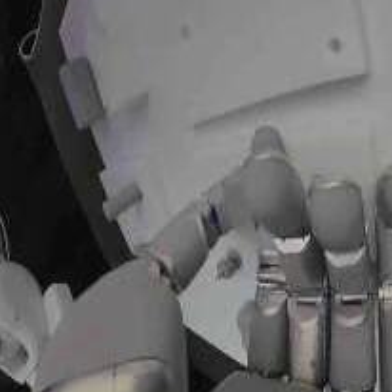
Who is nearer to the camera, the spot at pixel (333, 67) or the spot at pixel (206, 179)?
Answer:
the spot at pixel (333, 67)
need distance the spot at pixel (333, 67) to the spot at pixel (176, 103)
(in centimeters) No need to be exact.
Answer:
11 cm
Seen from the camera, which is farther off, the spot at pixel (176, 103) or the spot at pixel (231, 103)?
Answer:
the spot at pixel (176, 103)
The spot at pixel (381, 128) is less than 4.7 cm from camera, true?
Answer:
nope
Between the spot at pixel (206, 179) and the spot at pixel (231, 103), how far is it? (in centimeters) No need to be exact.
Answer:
5 cm
